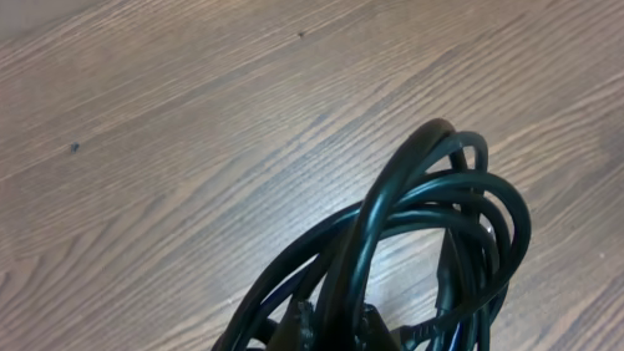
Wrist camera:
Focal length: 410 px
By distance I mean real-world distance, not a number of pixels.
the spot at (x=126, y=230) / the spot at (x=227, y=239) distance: 9 cm
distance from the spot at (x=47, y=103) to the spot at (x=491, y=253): 46 cm
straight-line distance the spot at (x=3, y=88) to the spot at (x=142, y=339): 31 cm
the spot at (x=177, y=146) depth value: 41 cm
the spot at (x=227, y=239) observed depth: 38 cm
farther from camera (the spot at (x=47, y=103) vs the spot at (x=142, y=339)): The spot at (x=47, y=103)
